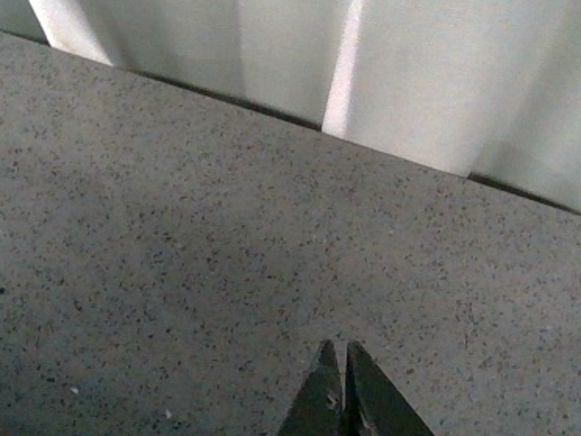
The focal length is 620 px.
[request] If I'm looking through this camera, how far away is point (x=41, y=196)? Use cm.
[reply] 35.9 cm
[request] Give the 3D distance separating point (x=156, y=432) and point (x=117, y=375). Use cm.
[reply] 3.5 cm
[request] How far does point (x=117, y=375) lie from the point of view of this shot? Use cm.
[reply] 31.1 cm
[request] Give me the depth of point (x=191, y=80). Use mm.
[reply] 427 mm
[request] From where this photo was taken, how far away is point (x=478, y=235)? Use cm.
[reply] 35.7 cm
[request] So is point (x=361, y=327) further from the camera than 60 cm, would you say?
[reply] nope
